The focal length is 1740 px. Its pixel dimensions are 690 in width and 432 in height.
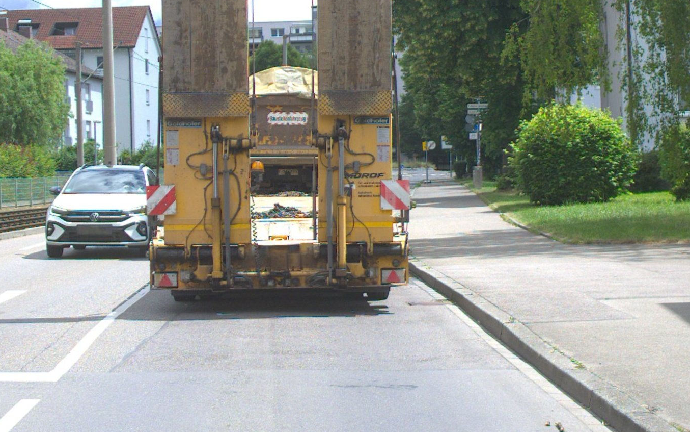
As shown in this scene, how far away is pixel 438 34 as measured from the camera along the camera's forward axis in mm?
63676

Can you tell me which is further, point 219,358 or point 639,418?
point 219,358

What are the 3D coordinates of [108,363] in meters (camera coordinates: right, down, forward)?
(-1.87, 1.16, 13.77)

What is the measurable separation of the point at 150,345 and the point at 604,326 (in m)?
3.91

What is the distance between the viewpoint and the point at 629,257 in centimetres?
2564

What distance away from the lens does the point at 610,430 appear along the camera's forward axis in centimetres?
1053

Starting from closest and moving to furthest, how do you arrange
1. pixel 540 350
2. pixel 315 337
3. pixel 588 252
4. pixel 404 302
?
1. pixel 540 350
2. pixel 315 337
3. pixel 404 302
4. pixel 588 252

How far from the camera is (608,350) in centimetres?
1347

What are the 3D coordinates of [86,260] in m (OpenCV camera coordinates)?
(-4.29, 0.74, 28.88)

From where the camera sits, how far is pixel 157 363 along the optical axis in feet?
45.6

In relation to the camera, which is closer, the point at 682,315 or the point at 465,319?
the point at 682,315

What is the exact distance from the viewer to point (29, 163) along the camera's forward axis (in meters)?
75.4

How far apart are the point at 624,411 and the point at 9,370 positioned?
5.08m

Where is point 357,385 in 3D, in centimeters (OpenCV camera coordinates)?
(9, 119, 1238)

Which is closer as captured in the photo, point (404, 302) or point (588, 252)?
point (404, 302)

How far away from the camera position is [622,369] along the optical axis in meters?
12.4

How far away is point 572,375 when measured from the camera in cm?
1224

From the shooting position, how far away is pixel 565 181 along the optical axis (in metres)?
45.3

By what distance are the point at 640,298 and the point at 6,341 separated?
21.4 feet

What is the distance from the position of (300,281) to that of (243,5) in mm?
2647

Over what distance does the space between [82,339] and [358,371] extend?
320cm

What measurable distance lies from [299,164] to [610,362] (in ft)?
48.8

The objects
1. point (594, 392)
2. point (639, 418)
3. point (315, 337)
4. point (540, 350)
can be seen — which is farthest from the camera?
point (315, 337)
